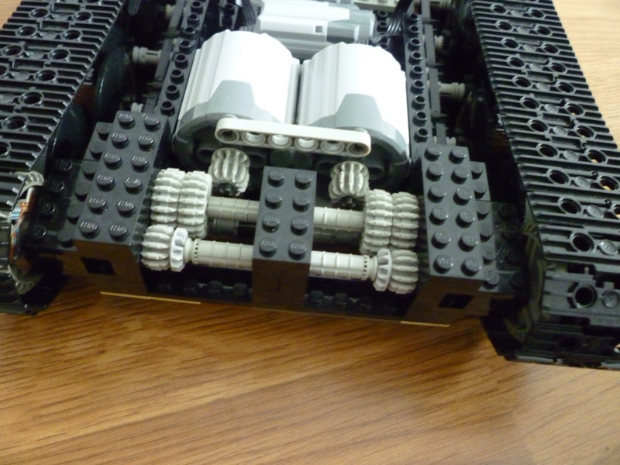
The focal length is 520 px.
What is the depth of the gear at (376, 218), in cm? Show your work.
Edges: (379, 189), (372, 255)
Physical size ≈ 2.1 cm
Apparent size = √((379 - 372)² + (255 - 189)²) = 66 px
Distance = focal length · physical size / apparent size = 520 · 2.1 / 66 = 16.5 cm
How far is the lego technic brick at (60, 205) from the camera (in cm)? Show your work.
Edges: (71, 159), (47, 252)
Physical size ≈ 2.8 cm
Apparent size = √((71 - 47)² + (252 - 159)²) = 96 px
Distance = focal length · physical size / apparent size = 520 · 2.8 / 96 = 15.2 cm
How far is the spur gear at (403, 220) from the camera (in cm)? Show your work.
Edges: (406, 192), (404, 249)
Physical size ≈ 1.8 cm
Apparent size = √((406 - 404)² + (249 - 192)²) = 57 px
Distance = focal length · physical size / apparent size = 520 · 1.8 / 57 = 16.4 cm
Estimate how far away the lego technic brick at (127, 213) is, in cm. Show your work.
Edges: (132, 111), (105, 289)
Physical size ≈ 5.6 cm
Apparent size = √((132 - 105)² + (289 - 111)²) = 180 px
Distance = focal length · physical size / apparent size = 520 · 5.6 / 180 = 16.2 cm
